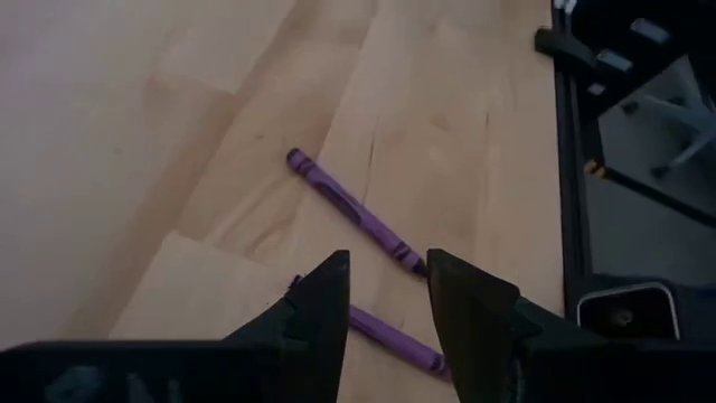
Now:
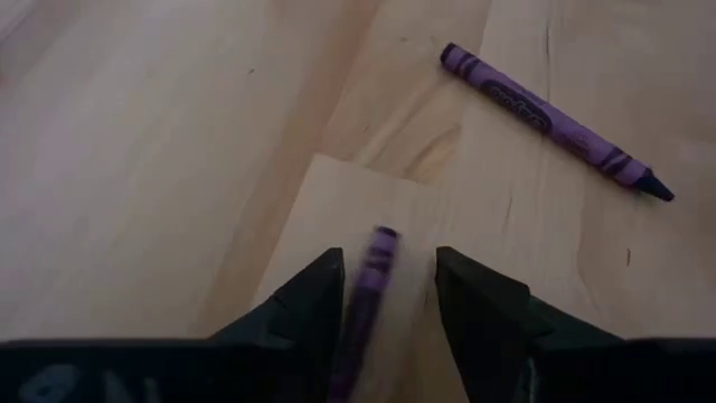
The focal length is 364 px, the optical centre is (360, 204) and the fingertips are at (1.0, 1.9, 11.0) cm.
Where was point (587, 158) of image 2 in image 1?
[385, 247]
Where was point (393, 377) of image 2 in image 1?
out of view
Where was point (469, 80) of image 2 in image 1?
[306, 178]
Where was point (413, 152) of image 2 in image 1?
[254, 235]
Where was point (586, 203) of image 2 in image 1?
[381, 281]
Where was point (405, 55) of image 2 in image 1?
[259, 150]
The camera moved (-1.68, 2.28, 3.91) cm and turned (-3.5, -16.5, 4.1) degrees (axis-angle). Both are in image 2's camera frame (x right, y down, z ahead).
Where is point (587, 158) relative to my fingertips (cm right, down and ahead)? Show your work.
In image 1: (385, 247)
Lens distortion: small
Corrected for the turn = (385, 247) rotated by (3.5, 16.5, -4.1) degrees = (498, 221)
Shift in x = 498 - 587 = -89 px
Pixels from centre = 498 - 360 = 138 px
Depth = (focal length * move right - pixels from centre * move ahead) / shift = (364 * (-1.68) - 138 * 3.91) / (-89) = (-611.52 - 539.58) / (-89) = -1151.1 / (-89) = 12.9 cm
Right of the camera = (x - centre x) * depth / focal length = (587 - 360) * 12.9 / 364 = 8.0 cm
Down from the camera = (y - centre y) * depth / focal length = (158 - 204) * 12.9 / 364 = -1.6 cm
From the fingertips = (right, down, depth) - fingertips = (8.0, -1.6, 12.9) - (1.0, 1.9, 11.0) = (7.0, -3.5, 1.9) cm
If I closed now, would that point be between the fingertips? no
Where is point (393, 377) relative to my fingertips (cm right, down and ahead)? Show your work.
In image 1: out of view, so can't triangulate
Depth ≈ 9.9 cm
Right of the camera = (x - centre x) * depth / focal length = (393 - 360) * 9.9 / 364 = 0.9 cm
Down from the camera = (y - centre y) * depth / focal length = (377 - 204) * 9.9 / 364 = 4.7 cm
From the fingertips = (right, down, depth) - fingertips = (0.9, 4.7, 9.9) - (1.0, 1.9, 11.0) = (-0.1, 2.8, -1.1) cm
If I closed now, would that point be between the fingertips? no
